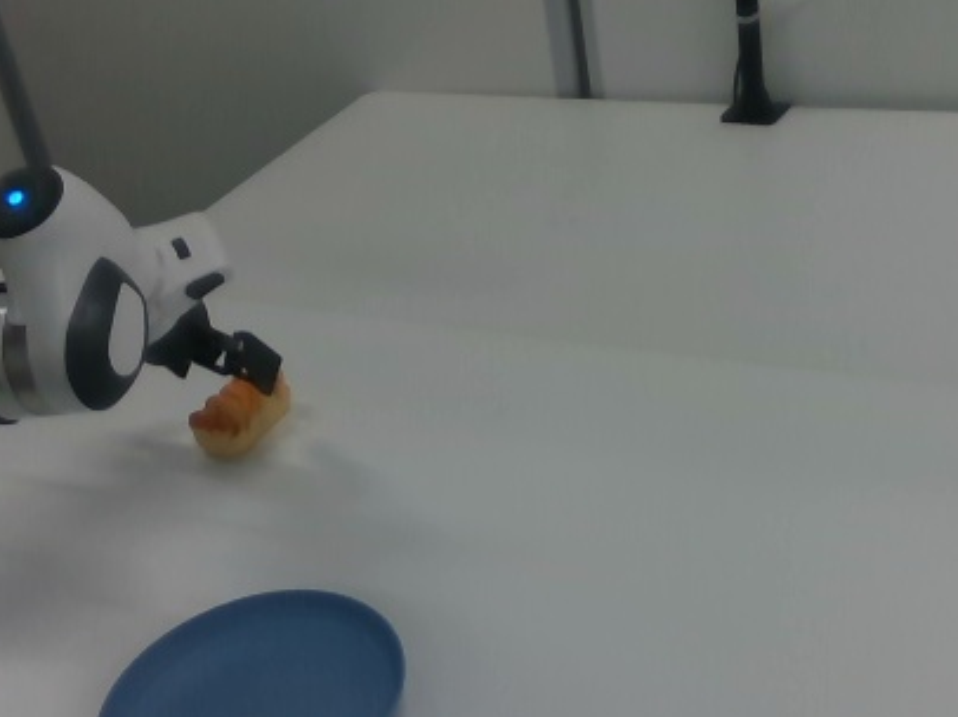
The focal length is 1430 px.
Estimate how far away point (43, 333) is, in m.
1.02
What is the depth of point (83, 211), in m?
1.05
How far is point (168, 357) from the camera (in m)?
1.22
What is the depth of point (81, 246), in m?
1.05
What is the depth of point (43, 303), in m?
1.03
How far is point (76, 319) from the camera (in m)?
1.03
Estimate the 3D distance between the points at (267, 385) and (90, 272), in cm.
28.7
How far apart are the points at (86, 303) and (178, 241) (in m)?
0.15
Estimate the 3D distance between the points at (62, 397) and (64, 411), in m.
0.02
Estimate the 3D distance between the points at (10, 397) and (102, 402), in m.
0.06
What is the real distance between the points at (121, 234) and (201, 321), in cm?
14.9
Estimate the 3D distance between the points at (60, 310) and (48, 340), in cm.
2.4
